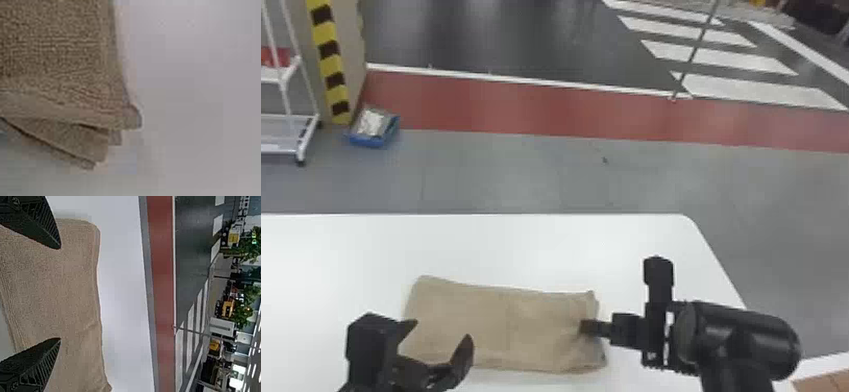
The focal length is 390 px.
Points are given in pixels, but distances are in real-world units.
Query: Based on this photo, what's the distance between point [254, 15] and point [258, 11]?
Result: ~6 mm.
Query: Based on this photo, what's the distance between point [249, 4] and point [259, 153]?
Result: ~120 mm.
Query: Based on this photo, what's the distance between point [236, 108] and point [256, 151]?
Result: ~31 mm.
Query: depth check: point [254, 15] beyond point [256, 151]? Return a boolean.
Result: True
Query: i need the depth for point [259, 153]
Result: ~259 mm.
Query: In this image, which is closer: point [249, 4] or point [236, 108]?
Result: Point [236, 108].
